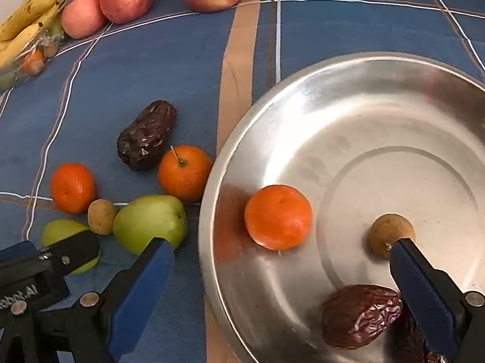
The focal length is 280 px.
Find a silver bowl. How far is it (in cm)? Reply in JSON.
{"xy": [373, 135], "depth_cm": 18.3}
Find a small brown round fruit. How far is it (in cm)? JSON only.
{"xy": [388, 229], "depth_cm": 13.7}
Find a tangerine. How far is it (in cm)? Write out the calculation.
Location: (277, 213)
Edge pixels: (245, 223), (311, 210)
Span in pixels = √((311 - 245)² + (223 - 210)²) = 67 px
Physical span ≈ 3.5 cm
Distance = focal length × physical span / span in pixels = 280 × 3.5 / 67 = 14.6 cm
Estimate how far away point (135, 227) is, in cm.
13.9
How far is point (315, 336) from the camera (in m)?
0.132
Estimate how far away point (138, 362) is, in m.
0.129
